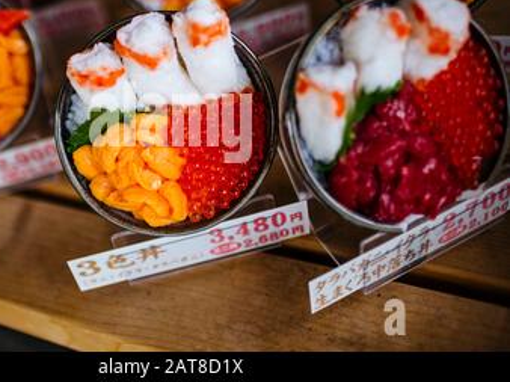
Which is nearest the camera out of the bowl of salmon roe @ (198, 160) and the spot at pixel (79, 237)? the bowl of salmon roe @ (198, 160)
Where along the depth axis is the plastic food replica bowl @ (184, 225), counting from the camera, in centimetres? 59.9 centimeters
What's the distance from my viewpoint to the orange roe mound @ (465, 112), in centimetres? 58.1 centimeters
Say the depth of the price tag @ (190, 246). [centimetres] 62.7 centimeters
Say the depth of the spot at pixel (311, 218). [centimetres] 63.7 centimeters
